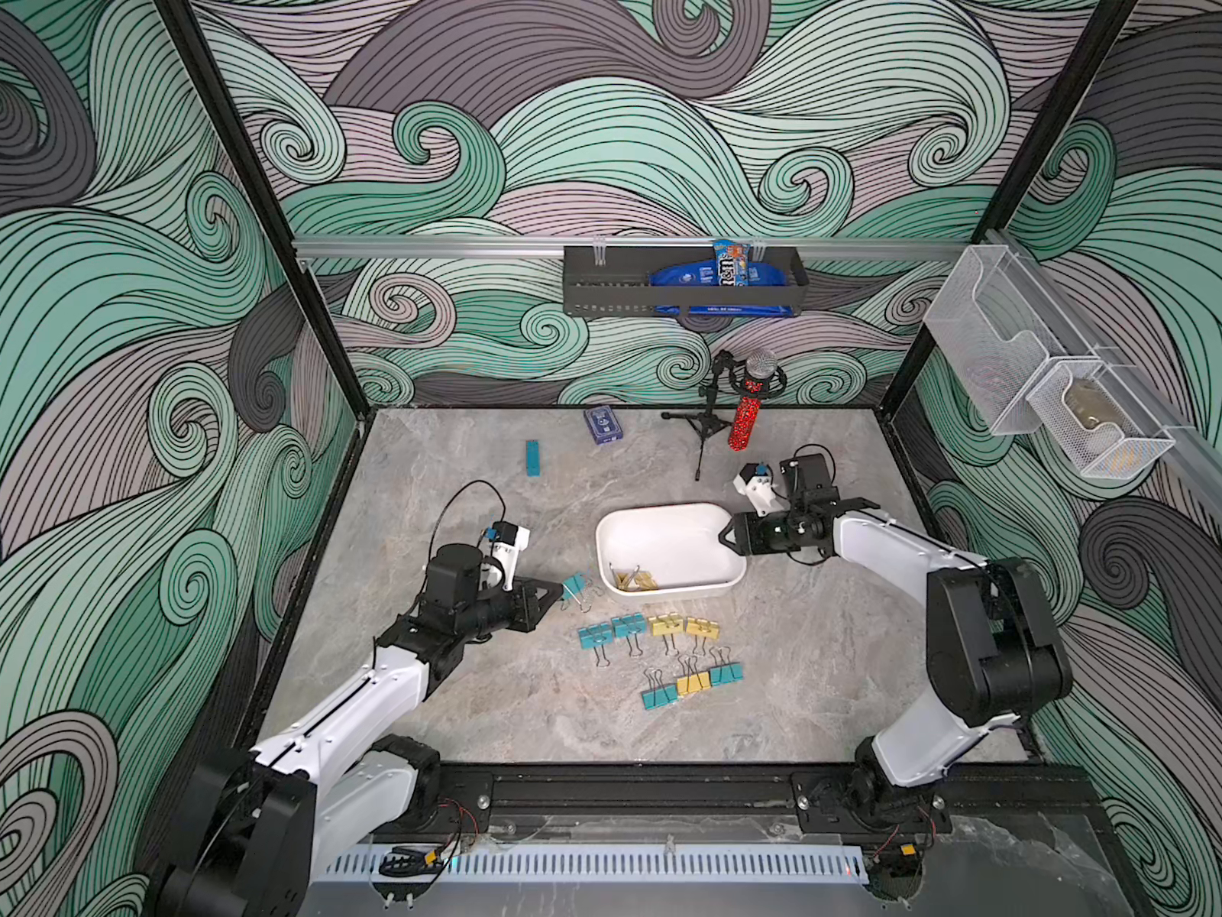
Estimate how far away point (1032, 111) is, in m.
0.820
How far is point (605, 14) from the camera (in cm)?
73.1
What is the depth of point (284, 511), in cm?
98.8
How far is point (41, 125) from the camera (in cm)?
56.1
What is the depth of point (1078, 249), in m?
0.785
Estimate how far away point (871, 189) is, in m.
0.919
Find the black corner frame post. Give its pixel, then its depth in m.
(1110, 18), 0.716 m
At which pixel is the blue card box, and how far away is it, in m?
(605, 426), 1.180 m
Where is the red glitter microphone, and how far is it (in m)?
(763, 363), 0.922 m
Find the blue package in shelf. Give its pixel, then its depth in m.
(704, 272), 0.938 m
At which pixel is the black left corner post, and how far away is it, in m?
(177, 14), 0.713 m
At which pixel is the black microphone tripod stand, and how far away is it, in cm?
(722, 374), 102.5 cm
